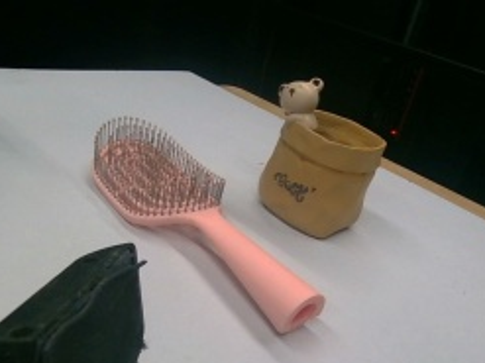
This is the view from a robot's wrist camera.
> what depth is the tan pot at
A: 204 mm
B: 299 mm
B
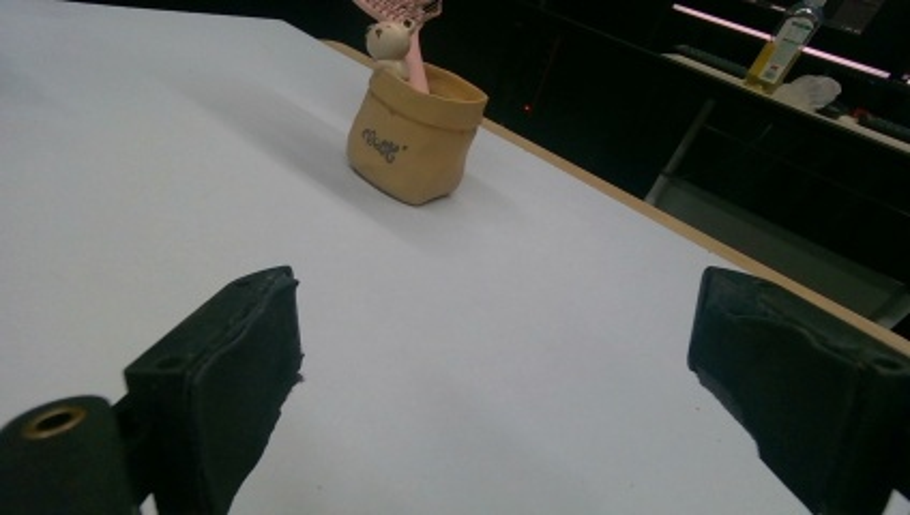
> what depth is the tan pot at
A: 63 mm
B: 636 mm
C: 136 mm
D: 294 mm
D
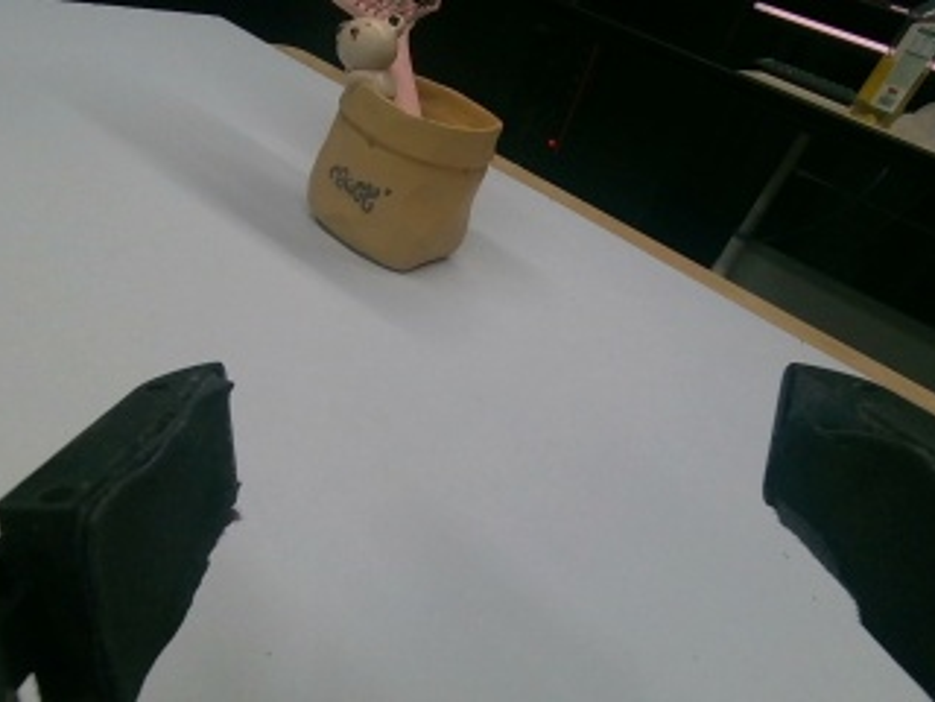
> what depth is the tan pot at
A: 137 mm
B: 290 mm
B
